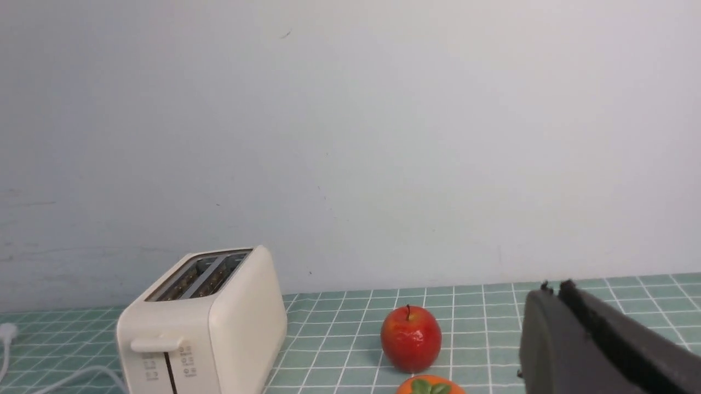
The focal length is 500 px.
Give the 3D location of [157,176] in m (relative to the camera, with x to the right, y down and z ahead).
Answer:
(-0.369, -0.054, 0.907)

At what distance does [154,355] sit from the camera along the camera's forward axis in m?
0.534

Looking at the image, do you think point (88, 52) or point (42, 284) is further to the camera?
point (42, 284)

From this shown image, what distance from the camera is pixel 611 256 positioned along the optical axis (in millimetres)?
797

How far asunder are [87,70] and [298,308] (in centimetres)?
55.1

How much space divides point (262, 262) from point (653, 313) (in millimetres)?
535

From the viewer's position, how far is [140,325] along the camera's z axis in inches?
21.18

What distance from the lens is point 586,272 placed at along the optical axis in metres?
0.812

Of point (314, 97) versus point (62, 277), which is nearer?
point (314, 97)

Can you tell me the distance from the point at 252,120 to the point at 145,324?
40.9cm

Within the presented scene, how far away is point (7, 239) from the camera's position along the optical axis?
100.5 cm

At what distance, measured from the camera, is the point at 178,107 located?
85.5 centimetres

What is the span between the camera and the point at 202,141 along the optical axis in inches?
34.14

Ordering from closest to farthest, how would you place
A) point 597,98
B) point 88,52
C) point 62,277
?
point 597,98
point 88,52
point 62,277

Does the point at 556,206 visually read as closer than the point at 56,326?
Yes

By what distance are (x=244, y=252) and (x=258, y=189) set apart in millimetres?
212

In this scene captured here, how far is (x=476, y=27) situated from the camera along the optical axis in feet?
2.376

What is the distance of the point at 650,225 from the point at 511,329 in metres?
0.286

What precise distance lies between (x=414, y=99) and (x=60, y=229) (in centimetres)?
73.5

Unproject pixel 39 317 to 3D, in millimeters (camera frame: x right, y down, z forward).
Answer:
(-670, 233, 1039)

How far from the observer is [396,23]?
2.437 feet

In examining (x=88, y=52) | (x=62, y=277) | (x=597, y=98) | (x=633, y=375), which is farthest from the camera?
(x=62, y=277)

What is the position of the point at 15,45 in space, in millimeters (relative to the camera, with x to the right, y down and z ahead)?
(-603, -281, 865)
